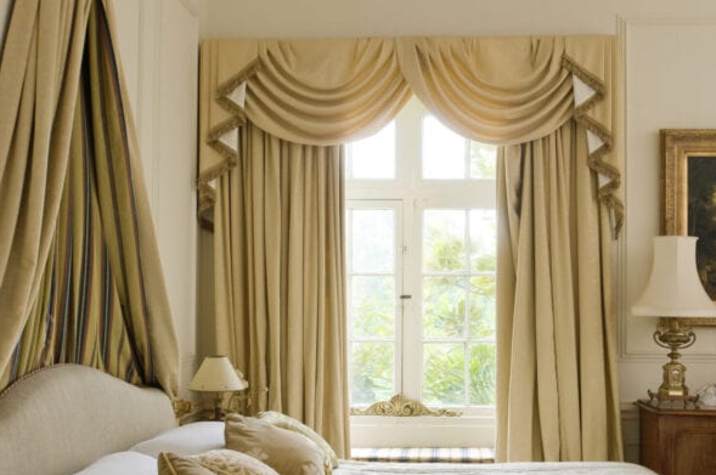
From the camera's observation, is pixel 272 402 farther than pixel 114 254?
Yes

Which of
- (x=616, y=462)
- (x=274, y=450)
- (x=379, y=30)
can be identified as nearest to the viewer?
(x=274, y=450)

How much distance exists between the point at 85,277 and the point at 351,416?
2.03 m

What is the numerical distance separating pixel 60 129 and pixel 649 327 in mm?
3012

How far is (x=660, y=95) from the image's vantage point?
4500mm

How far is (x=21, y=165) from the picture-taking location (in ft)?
8.36

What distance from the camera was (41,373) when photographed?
8.84ft

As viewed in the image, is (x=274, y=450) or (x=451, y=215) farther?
(x=451, y=215)

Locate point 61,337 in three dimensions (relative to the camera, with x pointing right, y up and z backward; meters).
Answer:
(-0.95, -0.32, -2.90)

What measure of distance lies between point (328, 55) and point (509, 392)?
191cm

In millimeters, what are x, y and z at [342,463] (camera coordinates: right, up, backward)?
(-65, -931, -3630)

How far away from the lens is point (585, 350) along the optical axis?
4.31 m

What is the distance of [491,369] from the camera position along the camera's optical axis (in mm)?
4698

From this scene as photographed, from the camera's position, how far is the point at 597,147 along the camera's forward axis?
4.35m

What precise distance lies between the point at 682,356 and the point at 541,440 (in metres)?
0.84

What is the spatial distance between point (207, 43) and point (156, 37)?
624 millimetres

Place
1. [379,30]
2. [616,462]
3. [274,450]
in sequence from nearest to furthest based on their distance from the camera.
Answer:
[274,450] → [616,462] → [379,30]

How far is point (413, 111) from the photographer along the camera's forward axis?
4839 mm

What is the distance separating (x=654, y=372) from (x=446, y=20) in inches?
82.0

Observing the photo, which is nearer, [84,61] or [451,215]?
[84,61]

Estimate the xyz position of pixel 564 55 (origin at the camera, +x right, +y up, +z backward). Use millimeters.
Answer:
(1019, 896, -4400)

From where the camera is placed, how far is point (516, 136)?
173 inches

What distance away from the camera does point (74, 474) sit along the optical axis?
259 centimetres
